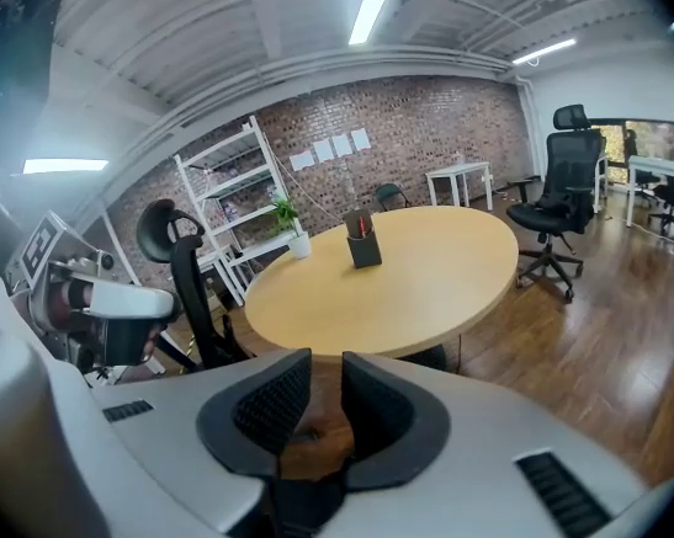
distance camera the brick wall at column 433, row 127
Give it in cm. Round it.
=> About 232 centimeters.
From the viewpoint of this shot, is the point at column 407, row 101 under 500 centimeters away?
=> Yes.
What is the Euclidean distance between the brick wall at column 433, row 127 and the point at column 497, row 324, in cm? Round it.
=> About 299 centimeters.
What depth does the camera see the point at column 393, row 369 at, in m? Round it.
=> About 0.08 meters.
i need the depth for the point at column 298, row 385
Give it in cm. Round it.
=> About 9 centimeters.
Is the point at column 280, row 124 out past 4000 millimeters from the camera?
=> No.
